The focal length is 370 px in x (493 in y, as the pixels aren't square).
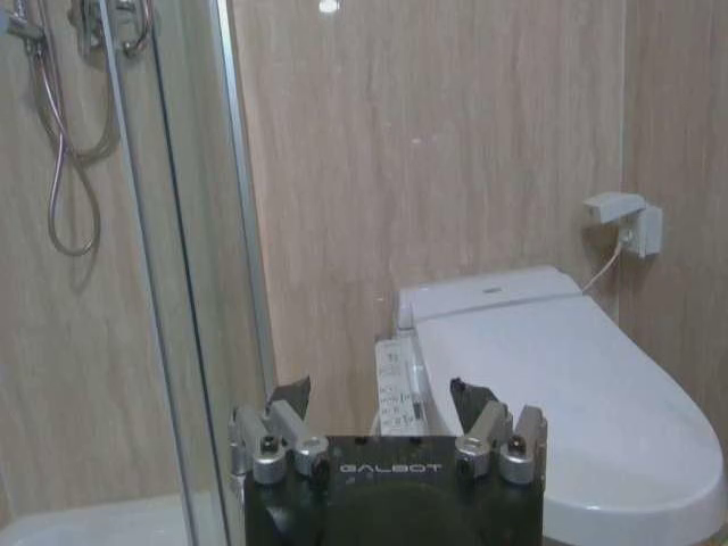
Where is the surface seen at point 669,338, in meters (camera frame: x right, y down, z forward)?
(0.855, 0.128, 1.047)

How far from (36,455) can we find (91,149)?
0.745 m

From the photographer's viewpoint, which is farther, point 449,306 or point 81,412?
point 81,412

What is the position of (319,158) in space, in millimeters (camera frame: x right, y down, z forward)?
(-142, -254, 1048)

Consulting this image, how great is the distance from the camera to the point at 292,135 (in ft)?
3.450

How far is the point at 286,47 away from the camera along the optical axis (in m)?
1.017

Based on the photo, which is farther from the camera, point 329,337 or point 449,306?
point 329,337

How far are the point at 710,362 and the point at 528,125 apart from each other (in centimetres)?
64.8

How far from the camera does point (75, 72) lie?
1.011 m

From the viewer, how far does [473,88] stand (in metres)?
1.060

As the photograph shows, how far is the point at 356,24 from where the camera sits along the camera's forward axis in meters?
1.016

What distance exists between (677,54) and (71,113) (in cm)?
158.6

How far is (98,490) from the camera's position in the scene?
3.856ft

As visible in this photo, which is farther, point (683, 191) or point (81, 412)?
point (81, 412)

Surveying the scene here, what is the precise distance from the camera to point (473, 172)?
3.477 feet

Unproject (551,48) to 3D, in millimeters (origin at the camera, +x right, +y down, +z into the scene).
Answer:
(521, -494, 1053)

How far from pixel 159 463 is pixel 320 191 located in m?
0.829

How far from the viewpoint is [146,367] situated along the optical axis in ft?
3.741

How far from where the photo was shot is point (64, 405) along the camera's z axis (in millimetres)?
1145

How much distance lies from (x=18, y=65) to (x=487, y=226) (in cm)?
134.5

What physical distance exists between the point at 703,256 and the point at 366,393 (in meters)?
0.930
